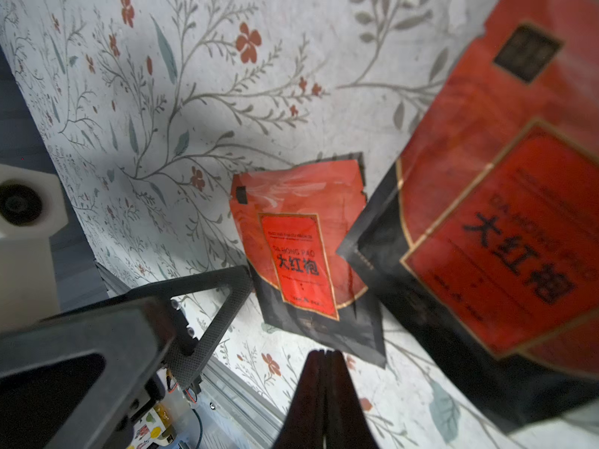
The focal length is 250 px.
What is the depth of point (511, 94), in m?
0.057
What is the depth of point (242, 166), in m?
0.129
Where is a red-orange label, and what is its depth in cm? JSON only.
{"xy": [292, 232], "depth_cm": 11.9}
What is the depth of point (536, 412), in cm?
7.8
